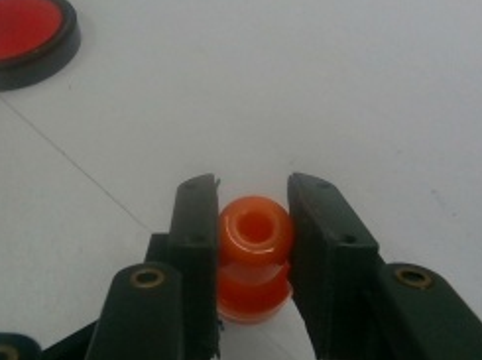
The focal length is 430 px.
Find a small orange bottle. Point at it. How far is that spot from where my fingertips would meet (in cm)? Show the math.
Where the fingertips would meet: at (249, 211), depth ≈ 11.2 cm
Small orange bottle: at (254, 221), depth ≈ 9.5 cm
Ahead = object depth - fingertip depth = 9.5 - 11.2 = -1.7 cm
Right of the fingertips ≈ 0.0 cm
Down from the fingertips ≈ 0.1 cm
Straight-line distance = √(ahead² + right² + down²) = √((-1.7)² + 0.0² + 0.1²) = 1.7 cm
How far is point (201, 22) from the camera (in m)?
0.229
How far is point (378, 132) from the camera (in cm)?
18.4
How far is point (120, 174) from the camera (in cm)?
17.3
